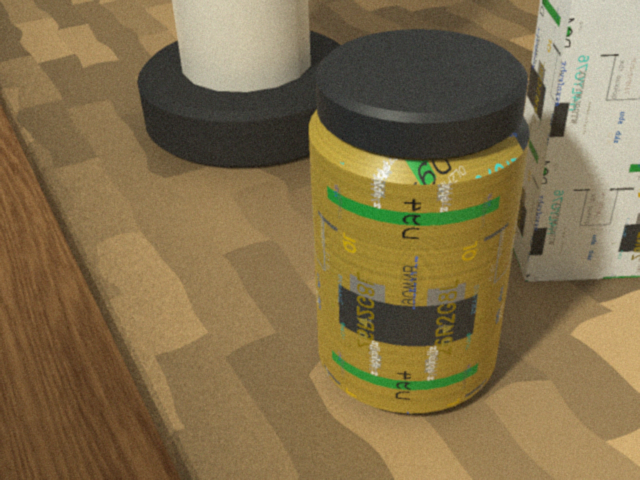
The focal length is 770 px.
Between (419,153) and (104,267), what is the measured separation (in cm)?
19.5

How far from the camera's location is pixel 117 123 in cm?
47.1

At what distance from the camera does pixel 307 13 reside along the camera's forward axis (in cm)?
42.6

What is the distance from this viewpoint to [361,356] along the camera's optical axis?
0.266m

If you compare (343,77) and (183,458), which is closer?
(343,77)

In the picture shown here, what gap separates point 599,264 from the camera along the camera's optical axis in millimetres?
334

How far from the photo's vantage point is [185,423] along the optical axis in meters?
0.282

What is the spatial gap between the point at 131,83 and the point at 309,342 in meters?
0.278

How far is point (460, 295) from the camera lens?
24.5 centimetres

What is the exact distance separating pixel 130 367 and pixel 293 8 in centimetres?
20.5

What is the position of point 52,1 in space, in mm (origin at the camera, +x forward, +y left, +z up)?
(650, 225, 201)

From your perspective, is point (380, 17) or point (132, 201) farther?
point (380, 17)

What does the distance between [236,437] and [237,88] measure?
0.693 feet

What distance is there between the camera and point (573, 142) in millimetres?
297

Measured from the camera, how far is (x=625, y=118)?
0.956 feet

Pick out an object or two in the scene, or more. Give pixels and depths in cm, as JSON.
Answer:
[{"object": "jar", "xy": [415, 213], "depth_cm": 22.3}]

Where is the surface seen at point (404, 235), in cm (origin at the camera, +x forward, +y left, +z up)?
(22.8, -2.5, 0.1)

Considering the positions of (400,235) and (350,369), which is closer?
(400,235)
